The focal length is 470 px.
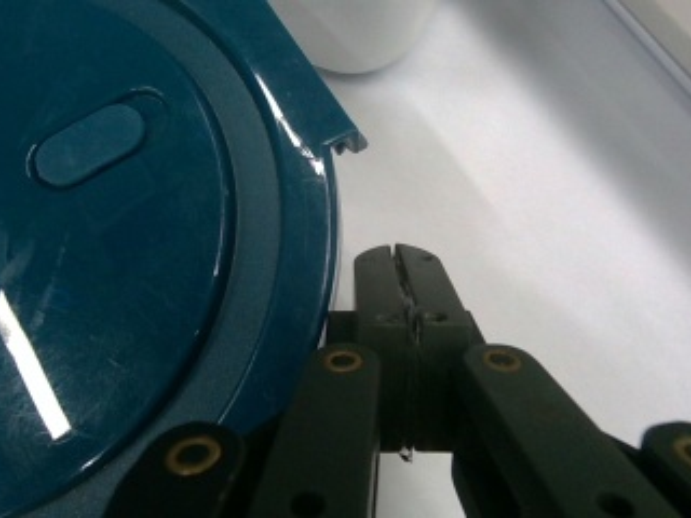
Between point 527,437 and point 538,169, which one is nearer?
point 527,437

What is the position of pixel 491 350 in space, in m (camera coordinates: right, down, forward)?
(0.023, 0.015, 0.074)

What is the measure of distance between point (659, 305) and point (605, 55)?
0.09 meters

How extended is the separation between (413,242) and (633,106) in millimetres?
96

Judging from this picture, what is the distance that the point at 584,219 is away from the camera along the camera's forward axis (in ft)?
0.53

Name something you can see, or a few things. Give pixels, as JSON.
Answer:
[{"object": "blue lid", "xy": [80, 249]}]

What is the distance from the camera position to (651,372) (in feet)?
0.49

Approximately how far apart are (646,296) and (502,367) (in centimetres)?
11.4

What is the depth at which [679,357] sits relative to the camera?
150 millimetres

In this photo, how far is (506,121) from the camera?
168mm

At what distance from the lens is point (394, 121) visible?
6.65 inches

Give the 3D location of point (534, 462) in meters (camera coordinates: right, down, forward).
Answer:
(0.021, 0.023, 0.051)

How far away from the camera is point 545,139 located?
0.545 ft

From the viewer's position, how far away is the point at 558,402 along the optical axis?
62 millimetres

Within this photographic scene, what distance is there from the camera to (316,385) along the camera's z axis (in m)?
0.07

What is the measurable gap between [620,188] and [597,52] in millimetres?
54

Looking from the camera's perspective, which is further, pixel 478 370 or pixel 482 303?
pixel 482 303

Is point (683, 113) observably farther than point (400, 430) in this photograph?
Yes
